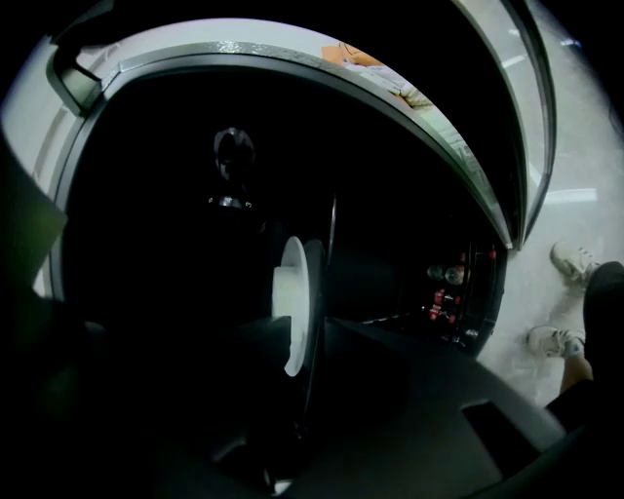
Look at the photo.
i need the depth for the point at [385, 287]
roughly 441 millimetres
